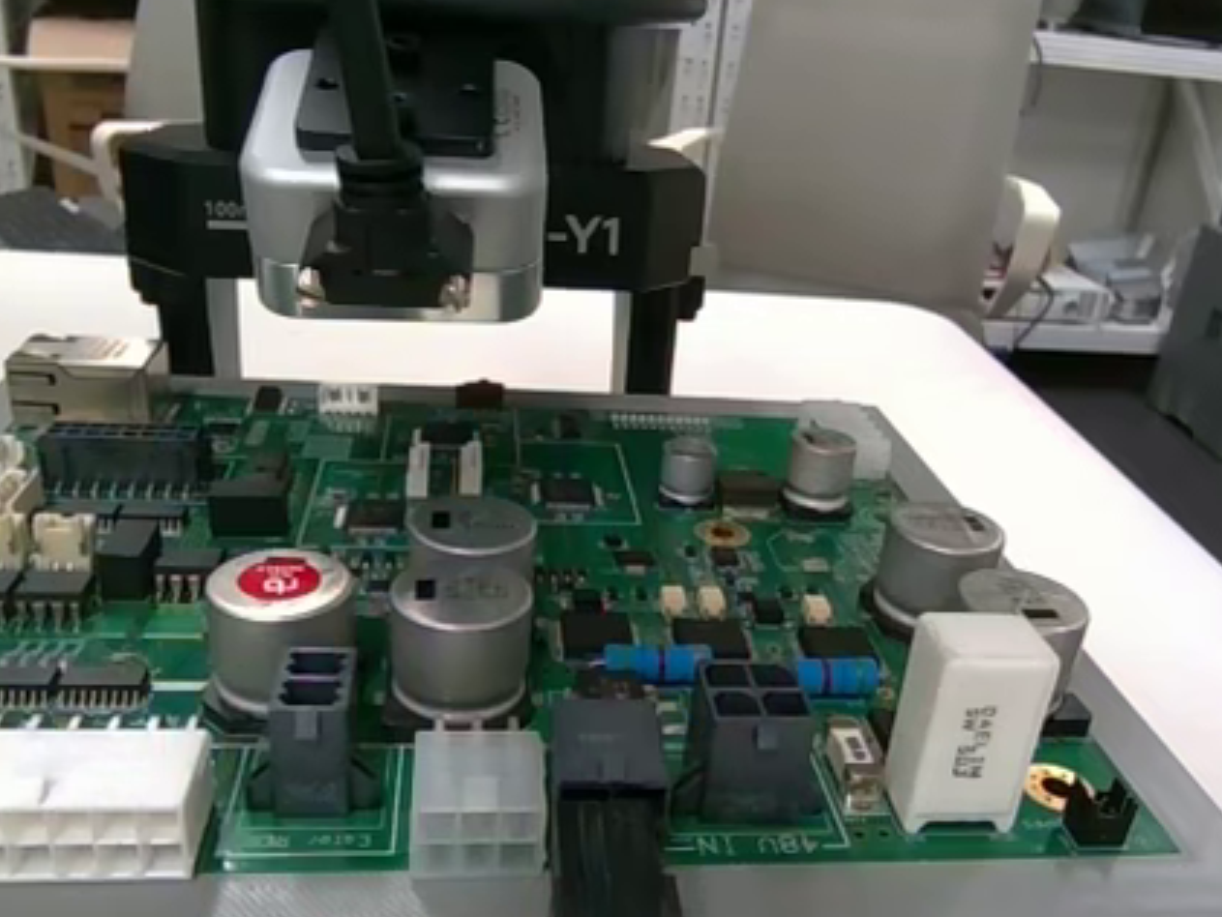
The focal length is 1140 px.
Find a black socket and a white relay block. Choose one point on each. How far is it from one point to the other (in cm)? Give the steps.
Black socket: pixel (605, 735), depth ≈ 12.3 cm
White relay block: pixel (968, 718), depth ≈ 12.3 cm
Difference across the image ≈ 3.9 cm
Depth difference = 12.3 − 12.3 = 0.0 cm
Total distance = √(difference across the image² + depth difference²) = √(3.9² + 0.0²) = 3.9 cm
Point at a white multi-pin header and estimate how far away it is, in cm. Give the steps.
Pixel: (74, 805)
Edges: (88, 732), (88, 880)
Apparent size = 880 − 732 = 148 px
True size ≈ 1.5 cm
Distance from the camera = focal length × true size / apparent size = 1140 × 1.5 / 148 = 11.6 cm
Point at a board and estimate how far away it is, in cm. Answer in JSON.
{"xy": [750, 590], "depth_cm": 17.8}
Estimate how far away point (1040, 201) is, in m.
1.53
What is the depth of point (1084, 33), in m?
2.63
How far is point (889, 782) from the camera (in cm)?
13.4
